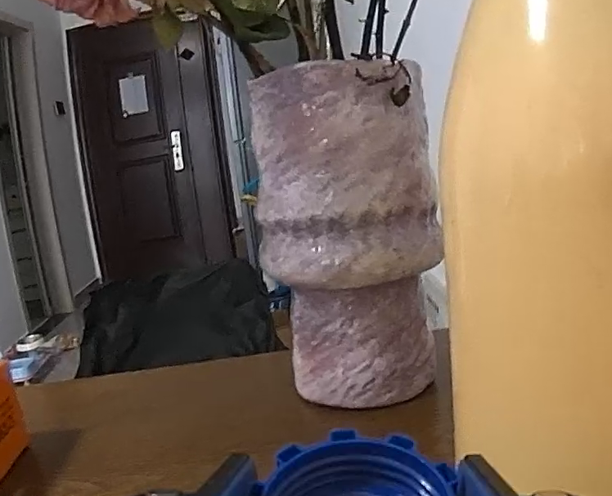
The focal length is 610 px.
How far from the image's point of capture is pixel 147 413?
0.469 meters

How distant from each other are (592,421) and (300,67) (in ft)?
0.884

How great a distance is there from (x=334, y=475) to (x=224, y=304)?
1.418m

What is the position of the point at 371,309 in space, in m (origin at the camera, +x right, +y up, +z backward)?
(0.045, -0.042, -0.412)

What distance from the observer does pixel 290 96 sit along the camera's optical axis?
38.0 cm

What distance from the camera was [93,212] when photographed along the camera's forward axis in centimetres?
467.6

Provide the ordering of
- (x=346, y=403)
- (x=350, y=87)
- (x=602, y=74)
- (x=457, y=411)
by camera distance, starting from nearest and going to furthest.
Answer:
(x=602, y=74) → (x=457, y=411) → (x=350, y=87) → (x=346, y=403)

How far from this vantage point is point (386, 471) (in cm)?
13.5

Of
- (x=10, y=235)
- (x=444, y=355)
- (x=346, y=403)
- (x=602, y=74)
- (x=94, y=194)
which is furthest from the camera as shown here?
(x=94, y=194)

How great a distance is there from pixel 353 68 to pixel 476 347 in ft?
0.664

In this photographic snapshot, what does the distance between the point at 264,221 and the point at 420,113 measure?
0.130 metres

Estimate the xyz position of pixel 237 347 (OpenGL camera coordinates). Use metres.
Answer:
(-0.171, -0.246, -1.498)

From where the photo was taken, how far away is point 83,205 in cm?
462.9

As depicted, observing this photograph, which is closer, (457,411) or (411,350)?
(457,411)

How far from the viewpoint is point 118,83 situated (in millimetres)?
4546

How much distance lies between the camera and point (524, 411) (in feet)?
0.722

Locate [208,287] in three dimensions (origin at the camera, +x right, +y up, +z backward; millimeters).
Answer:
(-252, -98, -1555)

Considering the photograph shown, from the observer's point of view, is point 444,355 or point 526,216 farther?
point 444,355

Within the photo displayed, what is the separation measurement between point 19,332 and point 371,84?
3440 mm

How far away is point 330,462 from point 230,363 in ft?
1.411

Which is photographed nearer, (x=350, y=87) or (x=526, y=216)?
(x=526, y=216)

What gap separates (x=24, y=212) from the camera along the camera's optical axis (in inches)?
146.63

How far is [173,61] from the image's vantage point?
4551mm
